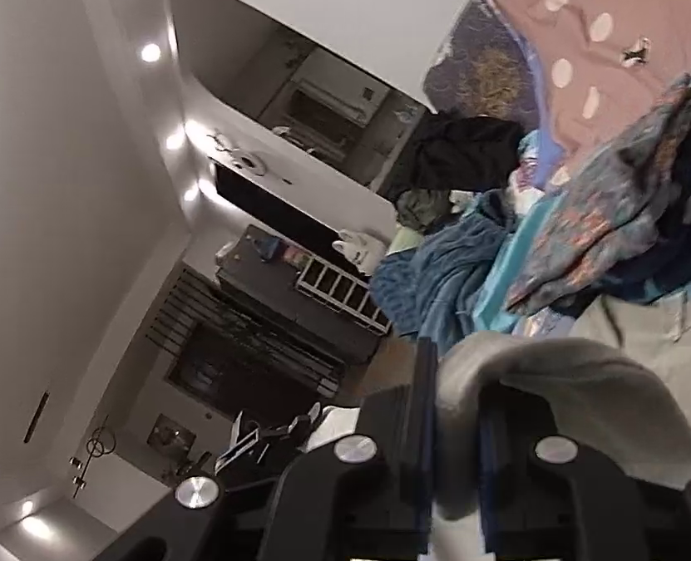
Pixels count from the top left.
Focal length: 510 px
Q: What is the Euclidean distance between the surface at (530, 31) and the surface at (54, 168) in m? Number only.
A: 2.99
Q: Which one is deeper in the image, the surface at (145, 174) or the surface at (54, 168)?
A: surface at (145, 174)
Q: Compute the depth of the surface at (530, 31) in camera coordinates. Report lengths in m. Number only.
A: 1.11
